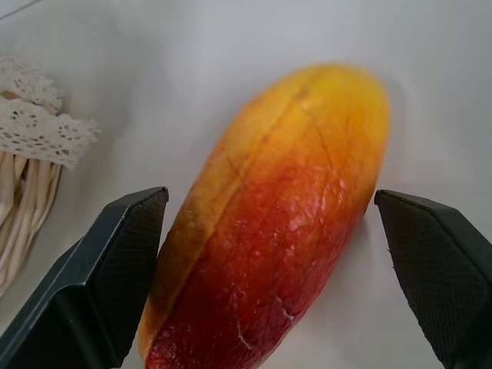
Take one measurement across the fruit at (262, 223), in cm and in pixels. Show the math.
Physical size ≈ 4.3 cm
Edges: (193, 186), (334, 263)
Size in pixels = √((334 - 193)² + (263 - 186)²) = 161 px
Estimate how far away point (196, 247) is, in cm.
7.6
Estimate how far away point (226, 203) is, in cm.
7.4
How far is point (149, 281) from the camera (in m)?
0.07
